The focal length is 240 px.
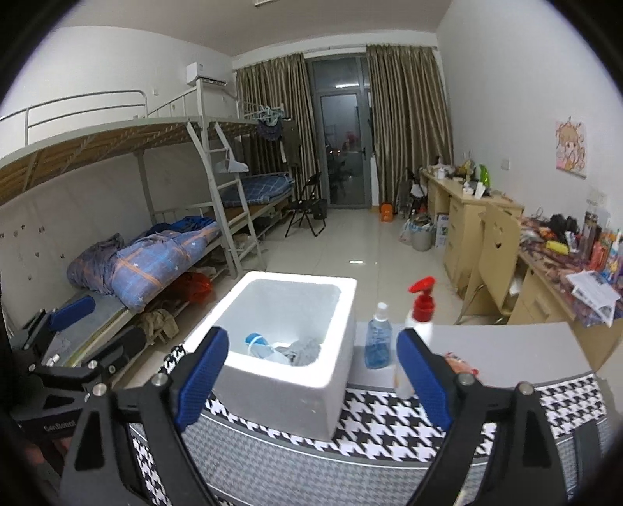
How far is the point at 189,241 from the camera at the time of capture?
1.567 meters

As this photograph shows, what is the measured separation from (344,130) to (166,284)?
3.403 m

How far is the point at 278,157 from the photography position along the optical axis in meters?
3.585

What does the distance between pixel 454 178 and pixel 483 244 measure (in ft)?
4.801

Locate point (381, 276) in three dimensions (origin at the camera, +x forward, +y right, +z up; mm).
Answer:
(2022, 599, -101)

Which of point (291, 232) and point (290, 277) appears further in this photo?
point (291, 232)

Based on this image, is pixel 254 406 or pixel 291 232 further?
pixel 291 232

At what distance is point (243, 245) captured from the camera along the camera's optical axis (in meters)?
2.250

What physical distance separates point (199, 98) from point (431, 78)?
3.176 metres

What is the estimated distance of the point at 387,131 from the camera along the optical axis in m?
3.008

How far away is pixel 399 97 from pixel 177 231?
132.66 inches

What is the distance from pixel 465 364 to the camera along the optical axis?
0.313 meters

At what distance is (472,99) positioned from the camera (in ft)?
5.664

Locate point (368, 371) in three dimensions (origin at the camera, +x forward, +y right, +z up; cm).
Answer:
(37.0, 9.7, -18.2)

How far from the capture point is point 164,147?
2156 mm

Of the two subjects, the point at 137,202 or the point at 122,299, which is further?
the point at 137,202

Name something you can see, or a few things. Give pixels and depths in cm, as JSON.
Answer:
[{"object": "black-and-white houndstooth cloth", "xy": [389, 420], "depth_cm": 28.1}]

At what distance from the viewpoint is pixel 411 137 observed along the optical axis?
297.2cm
